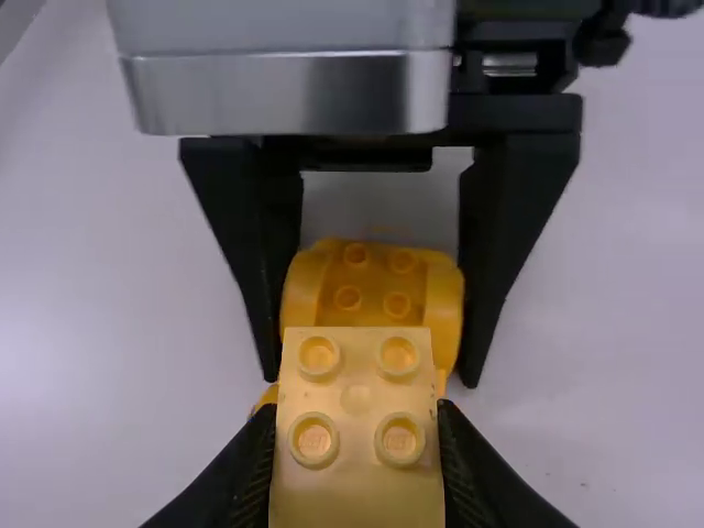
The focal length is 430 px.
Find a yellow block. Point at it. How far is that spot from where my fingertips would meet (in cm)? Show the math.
Where the fingertips would meet: at (356, 427), depth ≈ 9.5 cm
Yellow block: at (358, 451), depth ≈ 8.1 cm
Ahead = object depth - fingertip depth = 8.1 - 9.5 = -1.4 cm
Right of the fingertips ≈ 0.0 cm
Down from the fingertips ≈ -0.1 cm
Total distance = √(ahead² + right² + down²) = √((-1.4)² + 0.0² + (-0.1)²) = 1.4 cm
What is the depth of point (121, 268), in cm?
18.0
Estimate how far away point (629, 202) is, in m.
0.18
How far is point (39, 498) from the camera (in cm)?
14.1
